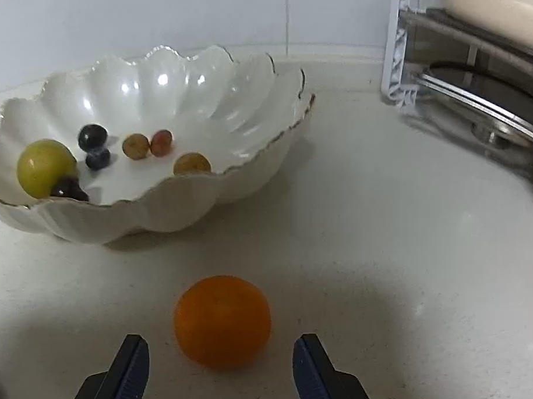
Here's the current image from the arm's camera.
(1) In terms of distance to the camera, which is greater: the orange or the white scalloped bowl?
Solution: The white scalloped bowl lies farther out.
(2) From this photo, how wide is the orange in centimetres?
Solution: Roughly 4.5 cm.
